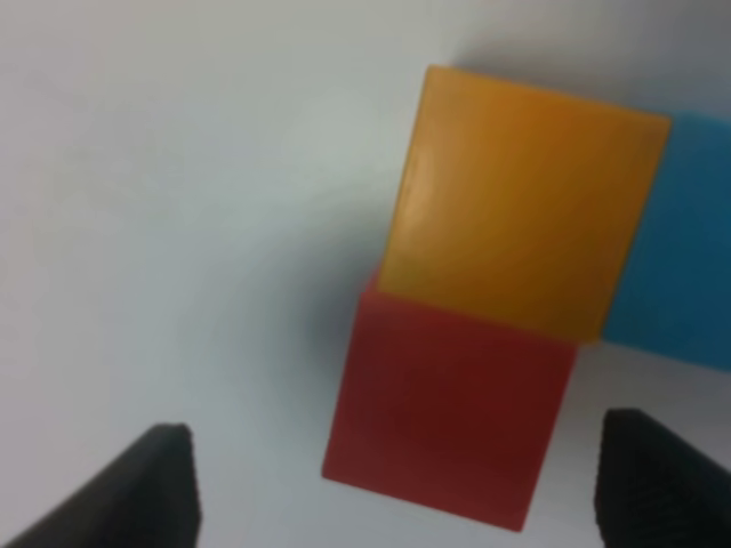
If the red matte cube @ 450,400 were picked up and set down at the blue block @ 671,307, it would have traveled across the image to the right.
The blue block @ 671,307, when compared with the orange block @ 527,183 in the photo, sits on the right.
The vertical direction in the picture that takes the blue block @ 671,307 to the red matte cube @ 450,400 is down.
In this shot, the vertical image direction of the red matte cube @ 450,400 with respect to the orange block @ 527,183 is down.
